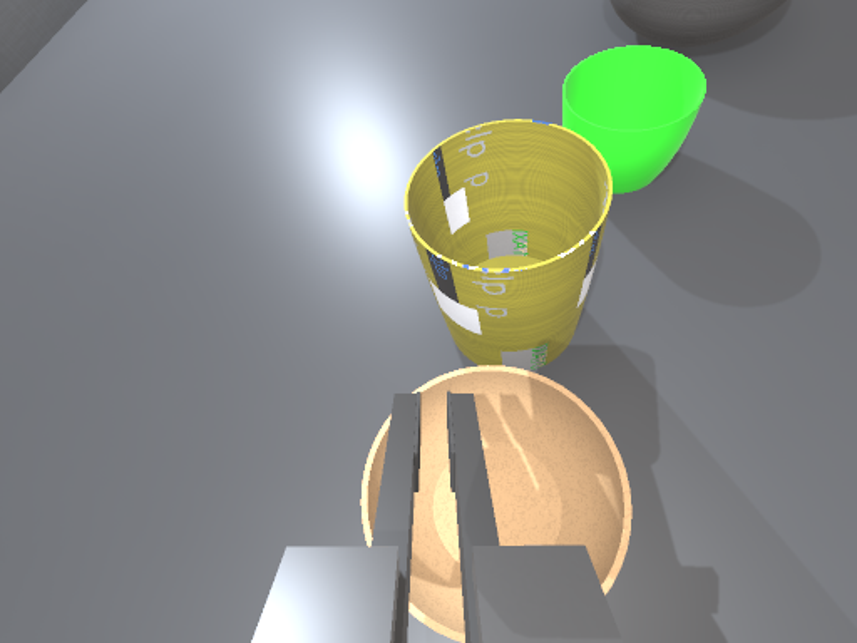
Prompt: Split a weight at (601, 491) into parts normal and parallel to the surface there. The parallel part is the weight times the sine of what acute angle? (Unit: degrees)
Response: 70 deg.

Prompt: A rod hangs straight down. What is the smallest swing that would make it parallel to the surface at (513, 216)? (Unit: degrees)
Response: 3 deg.

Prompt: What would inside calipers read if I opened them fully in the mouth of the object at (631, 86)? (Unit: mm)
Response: 70 mm.

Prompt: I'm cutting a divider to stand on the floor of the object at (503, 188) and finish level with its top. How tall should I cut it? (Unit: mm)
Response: 87 mm.

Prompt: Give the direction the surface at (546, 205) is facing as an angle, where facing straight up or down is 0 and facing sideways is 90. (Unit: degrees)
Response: 88 deg.

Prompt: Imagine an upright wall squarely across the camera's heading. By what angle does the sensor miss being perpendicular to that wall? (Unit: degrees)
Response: 31 deg.

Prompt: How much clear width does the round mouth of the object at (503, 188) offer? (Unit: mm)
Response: 75 mm.

